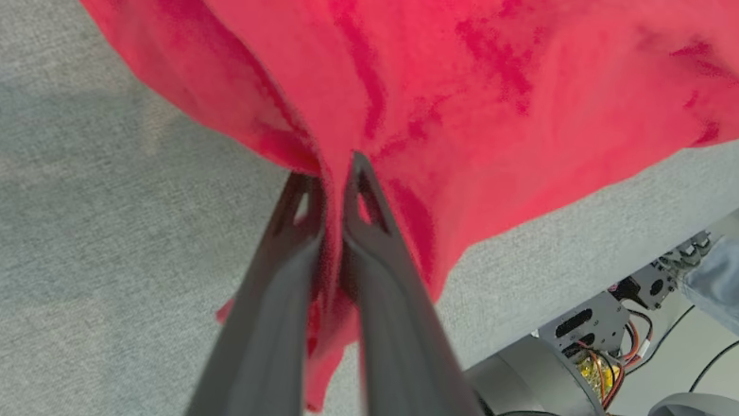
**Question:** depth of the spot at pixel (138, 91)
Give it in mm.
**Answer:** 128 mm

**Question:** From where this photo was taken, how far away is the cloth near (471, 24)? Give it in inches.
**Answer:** 6.0 in

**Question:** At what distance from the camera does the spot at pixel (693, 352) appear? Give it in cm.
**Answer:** 118.9 cm

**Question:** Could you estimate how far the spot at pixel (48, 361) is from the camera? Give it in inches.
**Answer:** 6.1 in

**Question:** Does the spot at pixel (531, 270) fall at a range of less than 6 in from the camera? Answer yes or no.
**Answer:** no

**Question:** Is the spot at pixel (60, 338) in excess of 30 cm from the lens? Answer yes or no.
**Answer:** no

